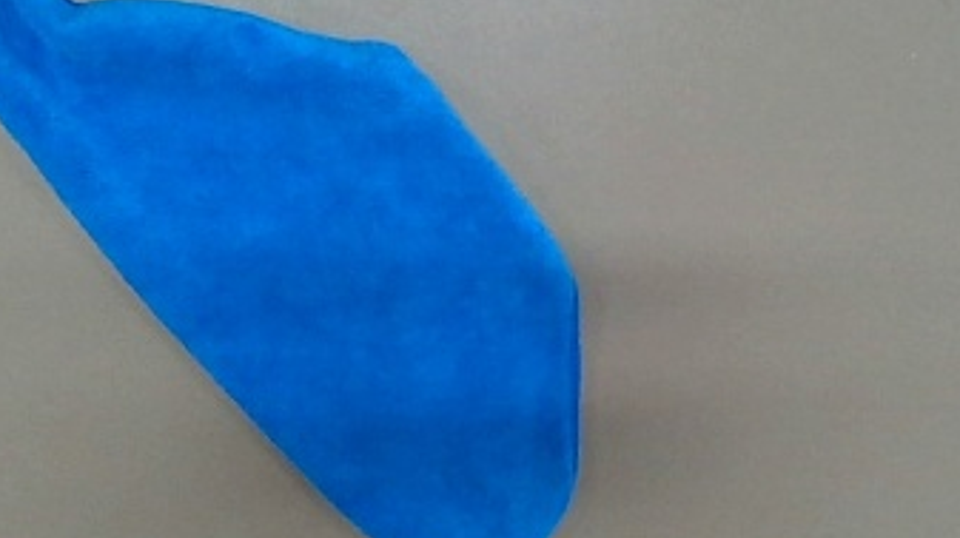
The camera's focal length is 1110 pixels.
What is the depth value of the blue towel seen at <280, 180>? Use a full sentence.
Answer: In camera coordinates, the blue towel seen at <280, 180> has a depth of 20.7 inches.
5 inches of clearance, enough for the blue towel seen at <280, 180>? Answer yes or no.
Answer: No
What size is the blue towel seen at <280, 180> along its longest edge? Use a full sentence.
Answer: The object referred to as the blue towel seen at <280, 180> is roughly 12.9 inches long.
